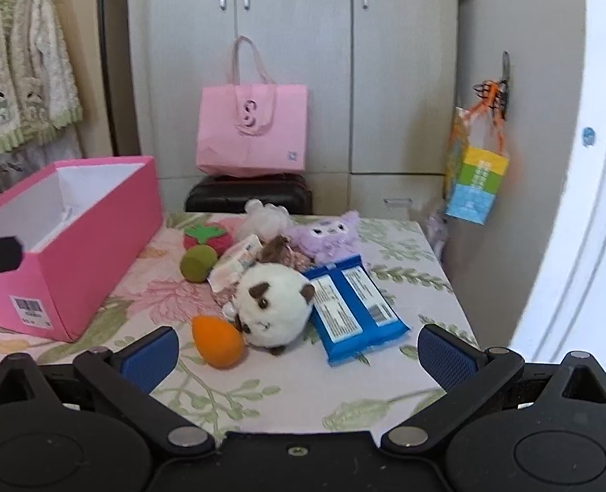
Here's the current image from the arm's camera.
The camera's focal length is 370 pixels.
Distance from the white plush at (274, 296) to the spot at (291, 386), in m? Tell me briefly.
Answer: Roughly 0.079 m in a straight line.
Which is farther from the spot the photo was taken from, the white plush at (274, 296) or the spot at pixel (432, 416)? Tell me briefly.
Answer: Looks like the white plush at (274, 296).
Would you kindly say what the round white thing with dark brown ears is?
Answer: A plush animal toy
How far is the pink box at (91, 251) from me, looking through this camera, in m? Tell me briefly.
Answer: The pink box at (91, 251) sits about 0.357 m away.
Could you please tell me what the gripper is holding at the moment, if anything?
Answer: Nothing, it is empty
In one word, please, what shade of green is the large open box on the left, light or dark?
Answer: Pink
